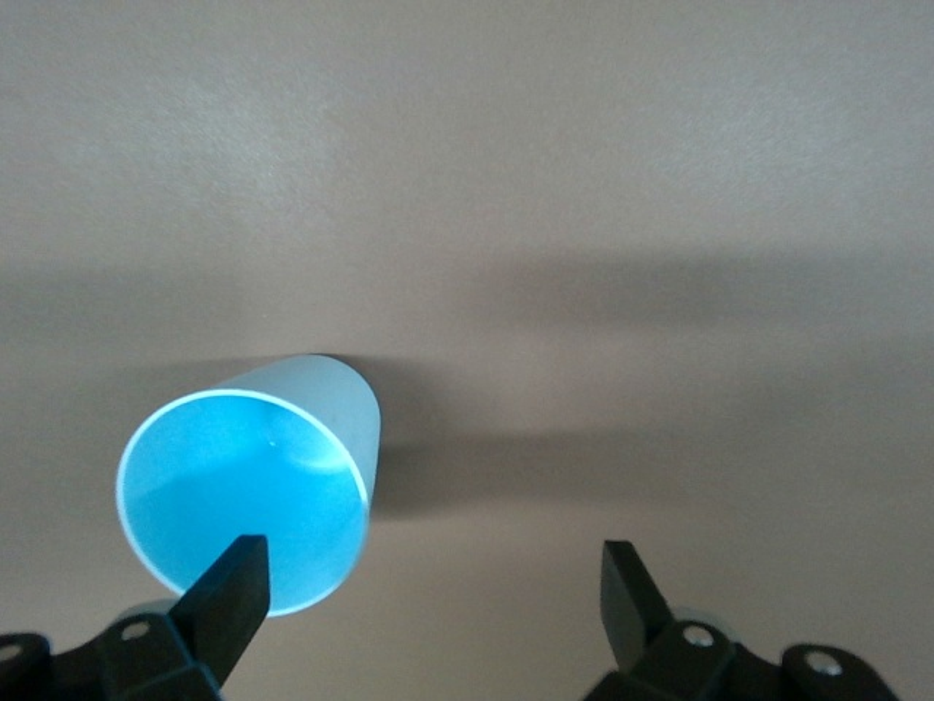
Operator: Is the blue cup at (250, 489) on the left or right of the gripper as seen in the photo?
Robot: Left.
